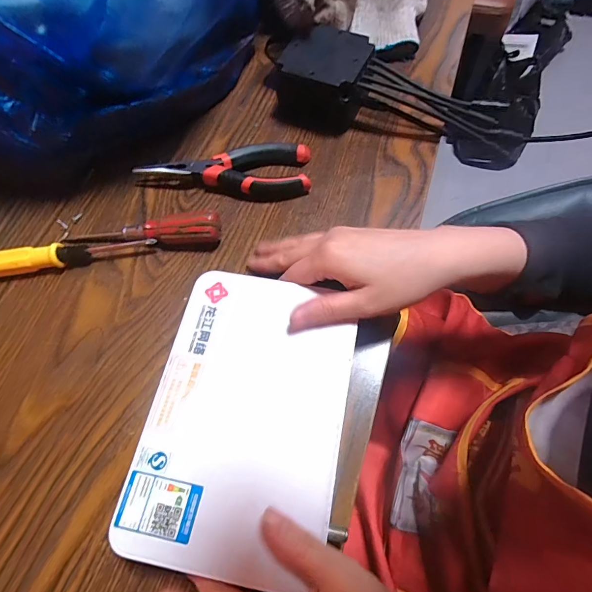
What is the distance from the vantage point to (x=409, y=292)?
9.38 inches

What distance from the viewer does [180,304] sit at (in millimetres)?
305

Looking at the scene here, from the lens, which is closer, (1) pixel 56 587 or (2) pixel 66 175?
(1) pixel 56 587

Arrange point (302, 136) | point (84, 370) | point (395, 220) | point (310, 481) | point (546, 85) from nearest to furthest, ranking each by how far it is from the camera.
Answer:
point (310, 481) → point (84, 370) → point (395, 220) → point (302, 136) → point (546, 85)

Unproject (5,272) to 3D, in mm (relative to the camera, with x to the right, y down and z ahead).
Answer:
(-241, -20, 318)

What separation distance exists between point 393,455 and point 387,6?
1.689ft

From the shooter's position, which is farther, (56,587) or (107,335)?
(107,335)

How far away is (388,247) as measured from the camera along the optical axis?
24.0 cm

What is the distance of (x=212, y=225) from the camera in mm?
311

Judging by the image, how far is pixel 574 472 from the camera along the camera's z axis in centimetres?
27.0

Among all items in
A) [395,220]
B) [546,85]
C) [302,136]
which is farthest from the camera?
[546,85]

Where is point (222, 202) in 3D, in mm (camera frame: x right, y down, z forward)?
(-67, -86, 345)

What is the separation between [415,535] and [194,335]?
310 millimetres

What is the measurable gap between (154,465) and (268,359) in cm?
9.2

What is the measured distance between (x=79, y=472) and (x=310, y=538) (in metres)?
0.17

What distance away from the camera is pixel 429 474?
1.240 ft

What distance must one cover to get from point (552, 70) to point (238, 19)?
1532mm

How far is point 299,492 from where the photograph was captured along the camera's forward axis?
212 mm

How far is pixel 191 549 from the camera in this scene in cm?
20.4

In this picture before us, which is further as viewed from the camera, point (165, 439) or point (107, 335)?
point (107, 335)

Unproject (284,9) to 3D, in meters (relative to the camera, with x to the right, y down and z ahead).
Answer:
(-0.012, -0.318, 0.416)

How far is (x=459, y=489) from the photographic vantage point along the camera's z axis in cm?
32.2

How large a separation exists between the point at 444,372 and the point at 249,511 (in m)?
0.26
